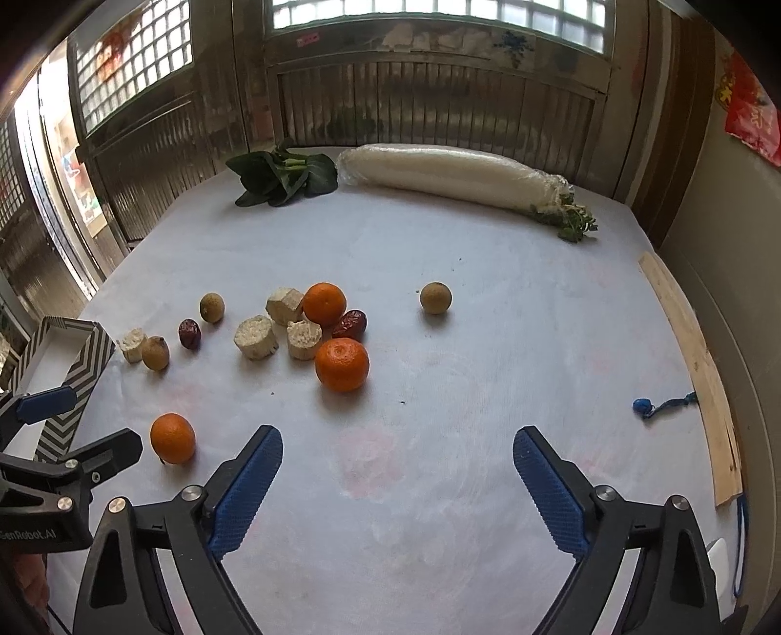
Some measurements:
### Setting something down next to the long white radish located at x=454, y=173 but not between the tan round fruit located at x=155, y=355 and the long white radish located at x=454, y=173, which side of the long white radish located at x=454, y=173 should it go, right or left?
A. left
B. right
B

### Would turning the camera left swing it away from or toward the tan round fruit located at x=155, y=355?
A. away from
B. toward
B

